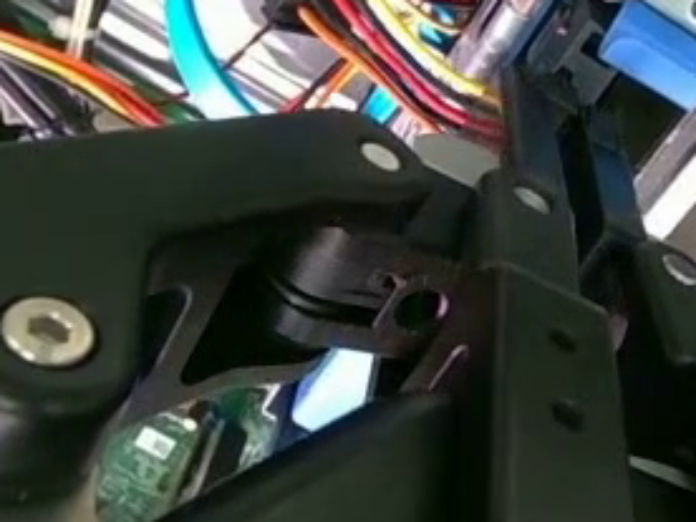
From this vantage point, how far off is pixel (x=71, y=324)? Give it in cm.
7.5
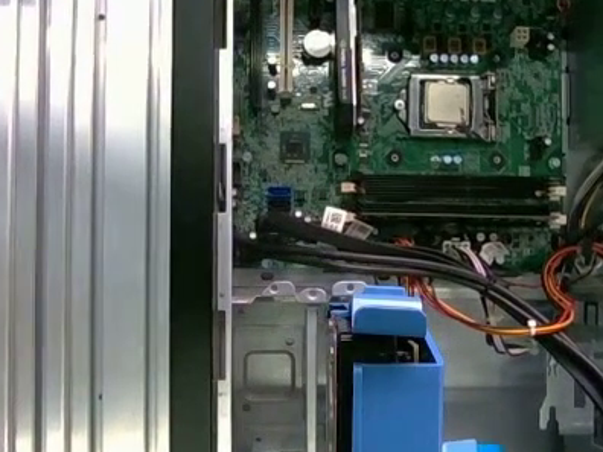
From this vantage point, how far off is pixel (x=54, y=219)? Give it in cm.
45.0
